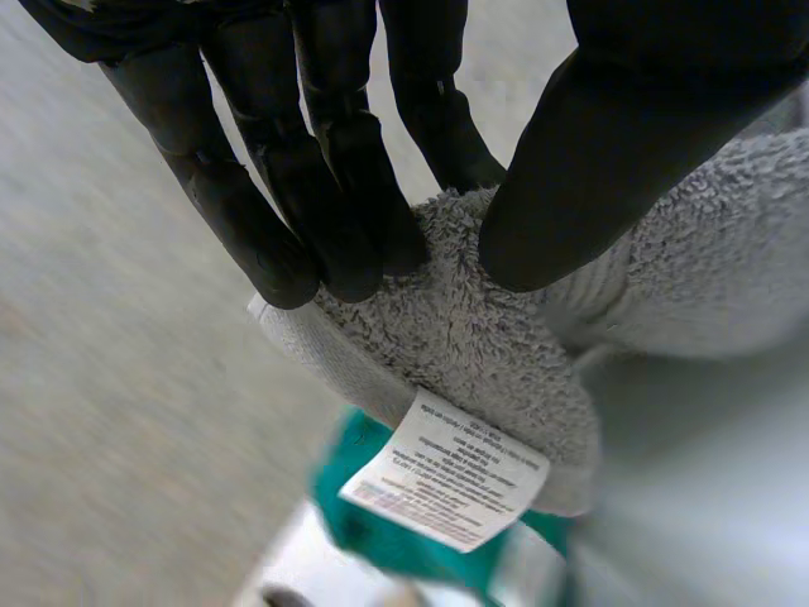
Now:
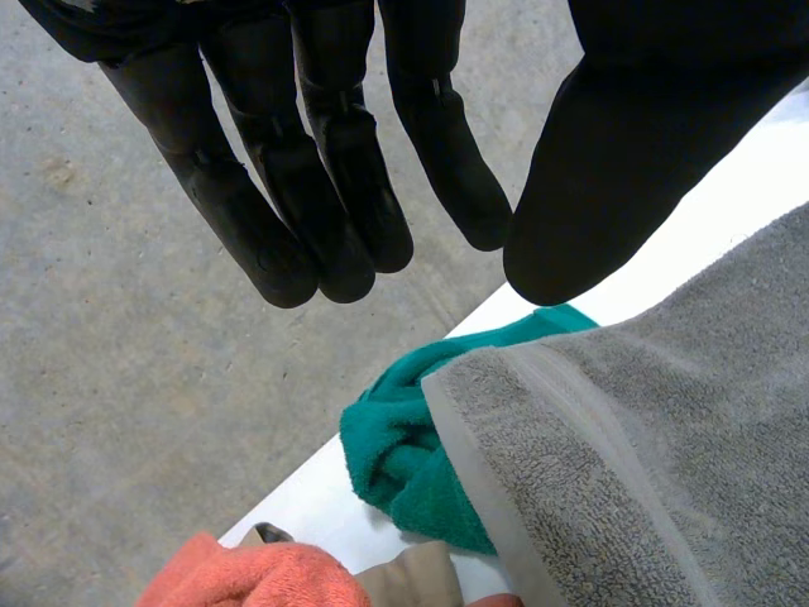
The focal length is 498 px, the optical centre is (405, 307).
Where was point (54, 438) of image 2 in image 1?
[42, 554]
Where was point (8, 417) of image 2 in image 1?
out of view
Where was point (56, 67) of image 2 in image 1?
out of view
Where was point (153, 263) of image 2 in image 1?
[99, 367]
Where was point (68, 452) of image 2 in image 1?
[60, 563]
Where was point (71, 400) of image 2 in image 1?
[50, 515]
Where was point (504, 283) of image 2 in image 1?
hidden
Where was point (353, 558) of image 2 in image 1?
[345, 604]
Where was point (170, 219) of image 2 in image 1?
[105, 321]
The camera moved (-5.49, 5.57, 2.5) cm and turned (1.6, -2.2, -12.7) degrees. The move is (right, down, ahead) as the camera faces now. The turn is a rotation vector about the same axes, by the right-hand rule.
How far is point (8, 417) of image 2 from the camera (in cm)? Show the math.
In image 1: out of view, so can't triangulate
Estimated depth ≈ 51.1 cm
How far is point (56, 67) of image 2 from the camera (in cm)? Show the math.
In image 1: out of view, so can't triangulate
Estimated depth ≈ 48.1 cm
